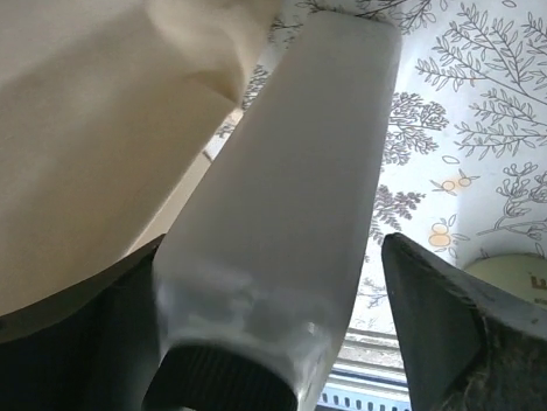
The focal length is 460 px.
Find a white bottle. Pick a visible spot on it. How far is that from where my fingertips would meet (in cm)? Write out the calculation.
Where the fingertips would meet: at (281, 239), depth ≈ 14.9 cm
White bottle: at (258, 262), depth ≈ 10.9 cm
Ahead = object depth − fingertip depth = 10.9 − 14.9 = -4.0 cm
Right of the fingertips ≈ -0.5 cm
Down from the fingertips ≈ 0.0 cm
Total distance = √(ahead² + right² + down²) = √((-4.0)² + (-0.5)² + 0.0²) = 4.0 cm
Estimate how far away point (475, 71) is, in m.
0.216
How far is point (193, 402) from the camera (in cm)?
9.7
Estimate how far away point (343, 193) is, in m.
0.130
